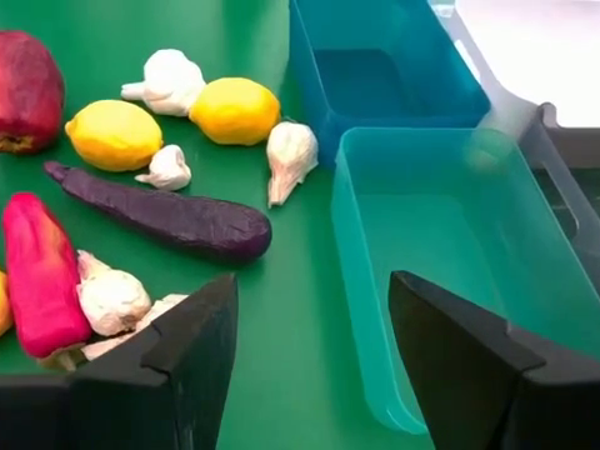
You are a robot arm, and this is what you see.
Input: Tell me how to nudge the arm so it's aiming right at the smooth yellow toy lemon at (114, 131). Answer in a sentence.
Output: The offset is 0.123 m left and 0.017 m up.
Input: Project the fingertip-to-smooth yellow toy lemon at (114, 131) vector onto the approach axis: how long is it? Answer in a sentence.
Output: The smooth yellow toy lemon at (114, 131) is 0.198 m ahead.
Input: from the fingertips, is the dark purple eggplant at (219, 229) under 0.4 m away
True or false?
Output: true
Input: Which side would I find the translucent teal bin at (441, 213) on relative to my fingers, left or right? Tell me briefly.
Output: Going by the photo, right.
